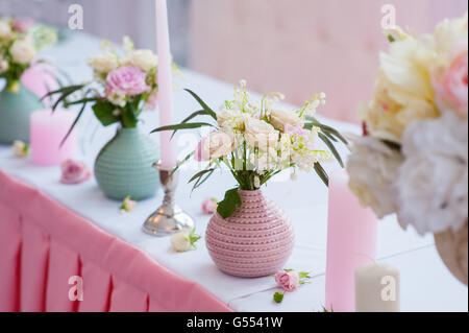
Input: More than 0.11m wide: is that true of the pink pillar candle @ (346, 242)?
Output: no
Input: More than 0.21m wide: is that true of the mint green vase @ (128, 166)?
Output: no
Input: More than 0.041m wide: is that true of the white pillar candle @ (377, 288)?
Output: yes
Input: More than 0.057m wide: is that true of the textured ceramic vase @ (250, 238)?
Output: yes
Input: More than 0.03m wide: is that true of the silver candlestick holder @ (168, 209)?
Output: yes
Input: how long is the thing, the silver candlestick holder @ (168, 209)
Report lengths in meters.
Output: 0.10m
